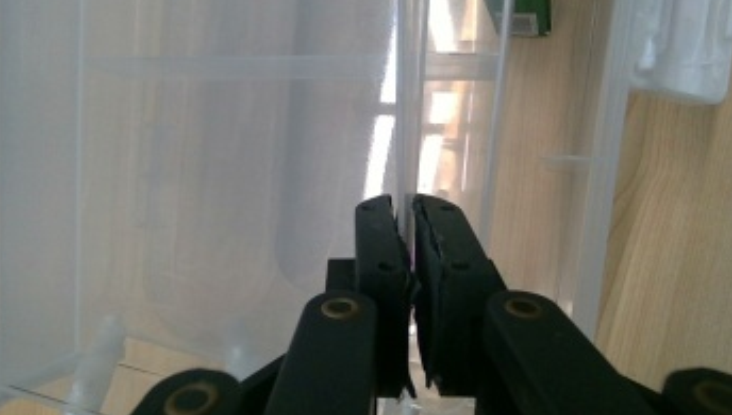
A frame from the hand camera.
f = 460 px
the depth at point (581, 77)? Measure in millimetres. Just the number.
237

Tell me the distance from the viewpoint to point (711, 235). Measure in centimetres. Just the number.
21.9

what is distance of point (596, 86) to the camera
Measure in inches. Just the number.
9.2

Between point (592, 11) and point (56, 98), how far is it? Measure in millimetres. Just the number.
276

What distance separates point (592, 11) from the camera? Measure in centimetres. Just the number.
23.4

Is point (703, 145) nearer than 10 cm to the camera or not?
nope

